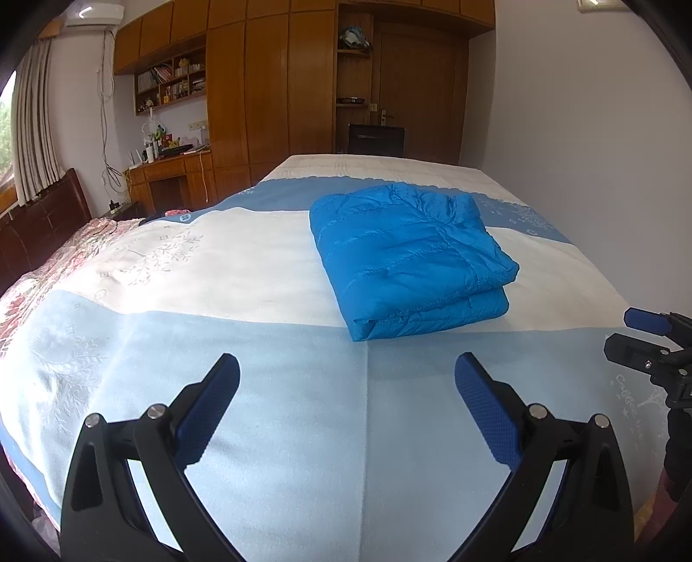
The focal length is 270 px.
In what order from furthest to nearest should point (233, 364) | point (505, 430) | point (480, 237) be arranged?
1. point (480, 237)
2. point (233, 364)
3. point (505, 430)

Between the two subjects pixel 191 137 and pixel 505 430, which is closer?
pixel 505 430

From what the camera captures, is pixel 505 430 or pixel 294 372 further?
pixel 294 372

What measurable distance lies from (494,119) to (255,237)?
2143 mm

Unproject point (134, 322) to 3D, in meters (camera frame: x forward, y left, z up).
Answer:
(0.288, 0.311, -0.058)

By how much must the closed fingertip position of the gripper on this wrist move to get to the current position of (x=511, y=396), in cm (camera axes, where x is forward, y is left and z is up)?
(-6.1, -5.6, -0.3)

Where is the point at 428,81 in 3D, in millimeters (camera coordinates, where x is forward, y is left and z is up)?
(1926, -801, 1974)

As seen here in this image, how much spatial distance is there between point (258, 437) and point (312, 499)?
71 millimetres

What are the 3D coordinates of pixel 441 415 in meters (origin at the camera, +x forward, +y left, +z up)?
(0.208, -0.086, -0.120)

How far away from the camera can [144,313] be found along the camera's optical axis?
30.5 cm

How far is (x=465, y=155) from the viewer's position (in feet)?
7.340

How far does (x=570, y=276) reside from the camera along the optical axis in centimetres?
42.1

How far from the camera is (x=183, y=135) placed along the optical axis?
2190mm

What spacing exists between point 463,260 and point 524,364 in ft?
0.485

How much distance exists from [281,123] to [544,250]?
2035 mm

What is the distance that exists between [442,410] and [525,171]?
1.782 meters

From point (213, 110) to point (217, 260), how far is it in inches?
82.46

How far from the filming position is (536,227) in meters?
0.620

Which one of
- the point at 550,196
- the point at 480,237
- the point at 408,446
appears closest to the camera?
the point at 408,446

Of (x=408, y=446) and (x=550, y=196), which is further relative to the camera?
(x=550, y=196)

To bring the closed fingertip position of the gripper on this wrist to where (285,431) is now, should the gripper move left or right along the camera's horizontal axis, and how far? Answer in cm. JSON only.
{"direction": "left", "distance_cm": 5.2}

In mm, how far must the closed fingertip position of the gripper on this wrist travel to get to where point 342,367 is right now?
134

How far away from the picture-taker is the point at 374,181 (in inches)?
30.87

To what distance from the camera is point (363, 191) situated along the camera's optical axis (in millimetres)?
406

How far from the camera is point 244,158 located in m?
1.956

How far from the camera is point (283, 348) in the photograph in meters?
0.272

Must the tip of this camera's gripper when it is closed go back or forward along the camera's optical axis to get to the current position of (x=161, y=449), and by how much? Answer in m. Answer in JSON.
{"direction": "back", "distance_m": 0.085}
